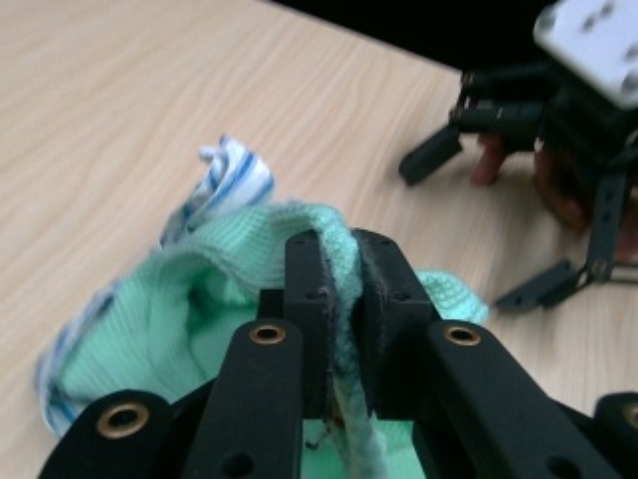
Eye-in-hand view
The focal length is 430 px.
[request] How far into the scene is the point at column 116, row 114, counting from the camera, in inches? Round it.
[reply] 11
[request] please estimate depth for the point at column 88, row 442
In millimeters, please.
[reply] 51
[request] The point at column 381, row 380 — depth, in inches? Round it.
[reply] 3
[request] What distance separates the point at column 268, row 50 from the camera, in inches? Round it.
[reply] 14
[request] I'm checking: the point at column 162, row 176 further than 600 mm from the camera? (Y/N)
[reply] N
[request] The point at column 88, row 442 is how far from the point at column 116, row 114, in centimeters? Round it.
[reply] 27
